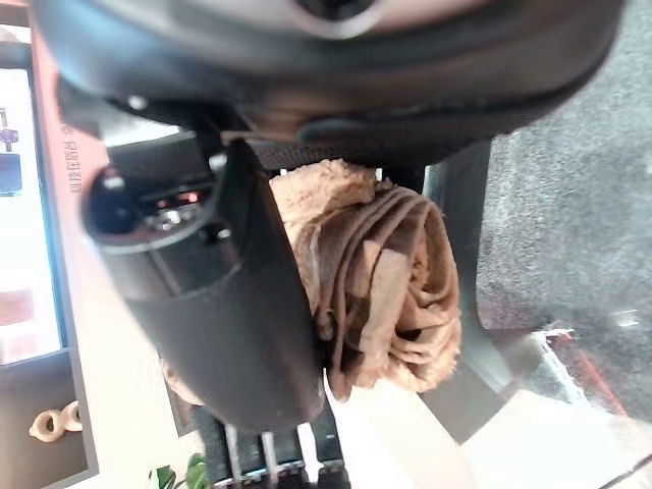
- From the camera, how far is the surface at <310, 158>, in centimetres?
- The depth is 8.4 cm.
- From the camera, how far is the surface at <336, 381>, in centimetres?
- The depth is 9.1 cm.
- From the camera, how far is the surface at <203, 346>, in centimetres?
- The depth is 7.1 cm.
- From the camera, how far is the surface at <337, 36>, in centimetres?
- The depth is 4.4 cm.
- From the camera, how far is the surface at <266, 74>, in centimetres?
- The depth is 5.0 cm.
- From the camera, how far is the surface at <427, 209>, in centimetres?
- The depth is 8.7 cm.
